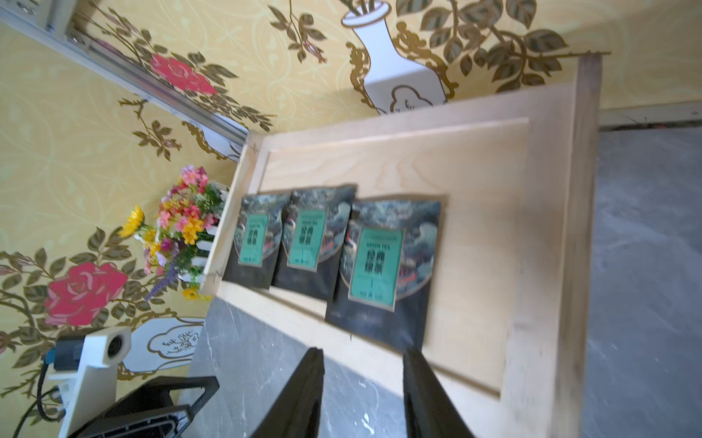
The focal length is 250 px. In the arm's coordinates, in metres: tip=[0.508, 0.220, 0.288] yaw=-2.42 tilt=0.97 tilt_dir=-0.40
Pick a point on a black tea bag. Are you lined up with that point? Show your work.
Black tea bag: pixel (376, 306)
Going straight down, the gripper lands at: (417, 348)
Offset right in the image ≈ -0.026 m
Offset up in the image ≈ 0.022 m
Image right, in the arm's axes = (cos(yaw), sin(yaw)) = (cos(-2.42), sin(-2.42)) = (-0.751, -0.661)
Image up, in the arm's axes = (-sin(yaw), cos(yaw)) = (0.661, -0.751)
Move = offset right × image right + offset up × image up = -0.026 × (-0.751, -0.661) + 0.022 × (0.661, -0.751) = (0.034, 0.001) m
Target = tip + move = (0.508, 0.220) + (0.034, 0.001) = (0.542, 0.221) m
Length of the move = √(0.034² + 0.001²) = 0.034 m
Lined up (within 0.02 m)? 0.034 ≥ 0.02, so no
